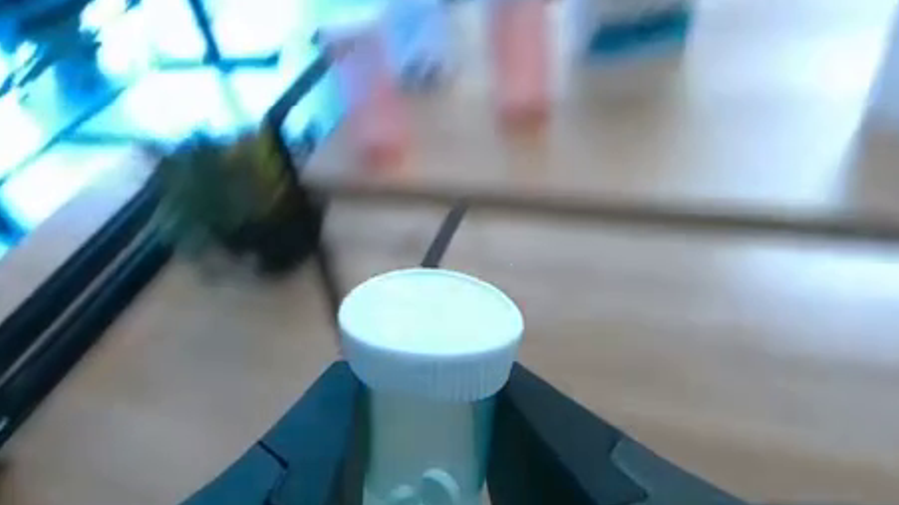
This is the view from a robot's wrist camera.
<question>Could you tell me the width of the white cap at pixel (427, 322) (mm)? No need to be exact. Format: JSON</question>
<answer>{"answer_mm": 25}</answer>
